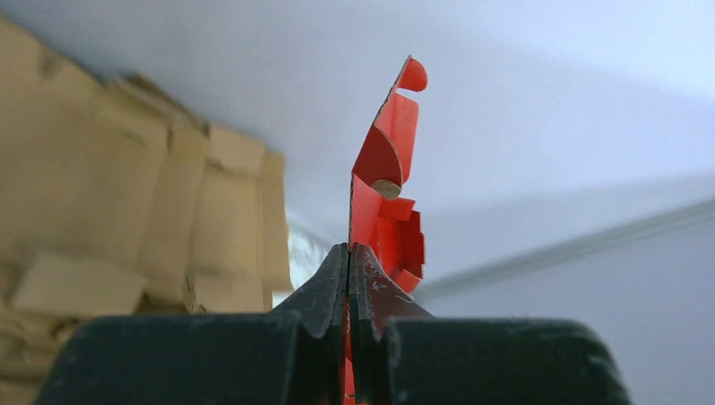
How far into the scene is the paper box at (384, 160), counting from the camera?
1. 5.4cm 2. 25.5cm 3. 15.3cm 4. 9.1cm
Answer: 3
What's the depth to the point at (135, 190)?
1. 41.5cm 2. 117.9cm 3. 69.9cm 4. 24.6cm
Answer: 1
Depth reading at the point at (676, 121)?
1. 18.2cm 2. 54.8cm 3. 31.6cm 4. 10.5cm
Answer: 2
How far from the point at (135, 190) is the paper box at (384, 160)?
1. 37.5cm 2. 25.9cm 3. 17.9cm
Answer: 1
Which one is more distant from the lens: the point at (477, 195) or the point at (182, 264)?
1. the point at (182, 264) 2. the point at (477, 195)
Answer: 2
